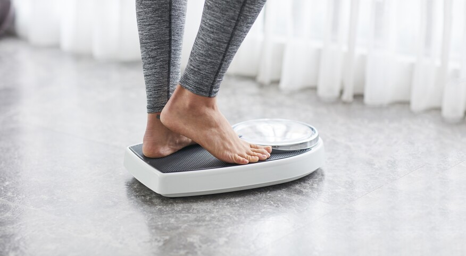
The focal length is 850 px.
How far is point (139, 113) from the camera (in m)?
2.113
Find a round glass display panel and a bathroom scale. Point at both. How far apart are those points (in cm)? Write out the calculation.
Round glass display panel: pixel (279, 134), depth ≈ 174.6 cm
Bathroom scale: pixel (232, 176), depth ≈ 160.2 cm
Gap in the image plane ≈ 12.5 cm
Depth gap = 174.6 - 160.2 = 14.4 cm
Straight-line distance = √(gap in the image plane² + depth gap²) = √(12.5² + 14.4²) = 19.1 cm
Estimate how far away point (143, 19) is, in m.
1.613
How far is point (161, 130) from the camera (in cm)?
165.6
